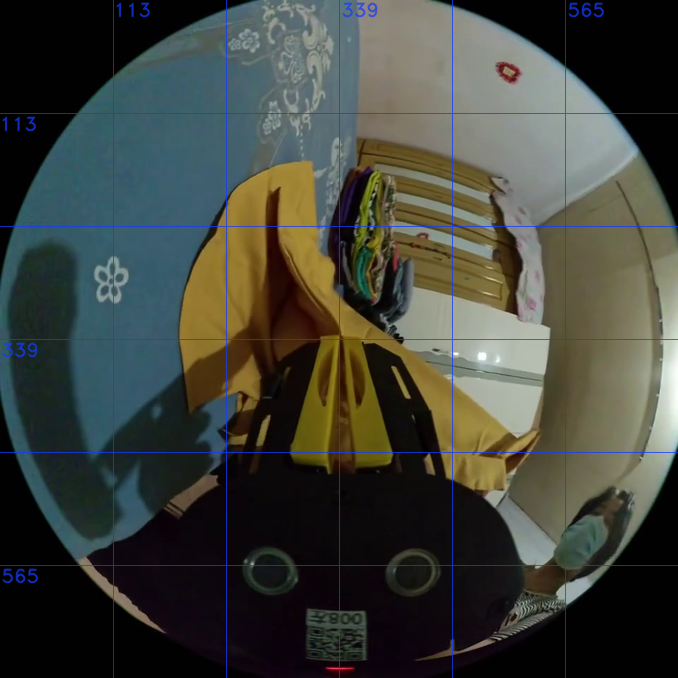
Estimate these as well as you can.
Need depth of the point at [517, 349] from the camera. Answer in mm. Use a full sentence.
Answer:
The camera sees the point at [517, 349] at a depth of 1539 mm.
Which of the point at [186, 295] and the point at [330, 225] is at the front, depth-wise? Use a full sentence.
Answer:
Out of the point at [186, 295] and the point at [330, 225], closest to the camera is the point at [186, 295].
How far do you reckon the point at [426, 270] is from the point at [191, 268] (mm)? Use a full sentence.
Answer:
The distance separating the point at [426, 270] and the point at [191, 268] is roughly 1926 mm.
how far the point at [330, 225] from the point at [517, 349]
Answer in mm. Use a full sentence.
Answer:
The vector from the point at [330, 225] to the point at [517, 349] has a length of 2082 mm.
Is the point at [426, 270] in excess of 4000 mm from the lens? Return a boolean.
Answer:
False
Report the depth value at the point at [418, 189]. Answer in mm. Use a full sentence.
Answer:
The camera sees the point at [418, 189] at a depth of 1724 mm.
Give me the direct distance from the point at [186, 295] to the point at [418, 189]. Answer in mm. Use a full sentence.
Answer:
The real-world distance between the point at [186, 295] and the point at [418, 189] is approximately 2535 mm.
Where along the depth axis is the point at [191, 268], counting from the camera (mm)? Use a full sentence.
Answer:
The camera is separated from the point at [191, 268] by 127 mm.
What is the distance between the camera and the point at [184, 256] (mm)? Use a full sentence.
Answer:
The camera sees the point at [184, 256] at a depth of 116 mm.
